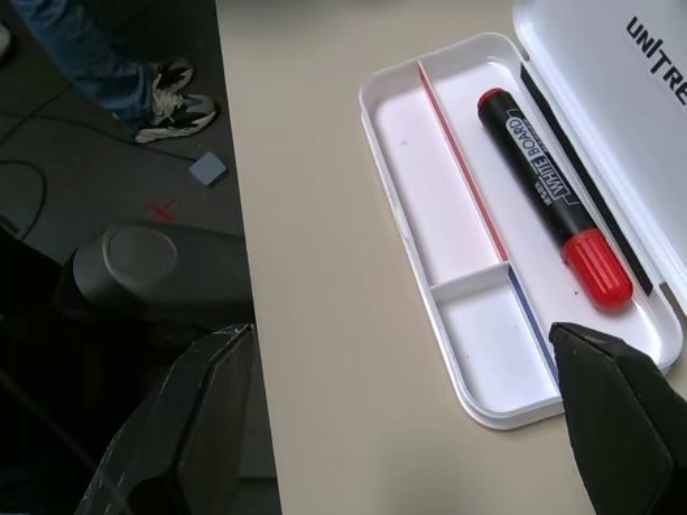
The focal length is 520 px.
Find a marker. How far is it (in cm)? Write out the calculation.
Pixel: (589, 257)
Opposite edges: (538, 209), (571, 189)
Size in the image = √((571 − 538)² + (209 − 189)²) = 39 px
Physical size ≈ 1.6 cm
Distance from the camera = focal length × physical size / size in the image = 520 × 1.6 / 39 = 21.3 cm
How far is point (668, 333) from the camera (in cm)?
19.4
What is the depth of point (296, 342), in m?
0.234
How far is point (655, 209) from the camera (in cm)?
20.3
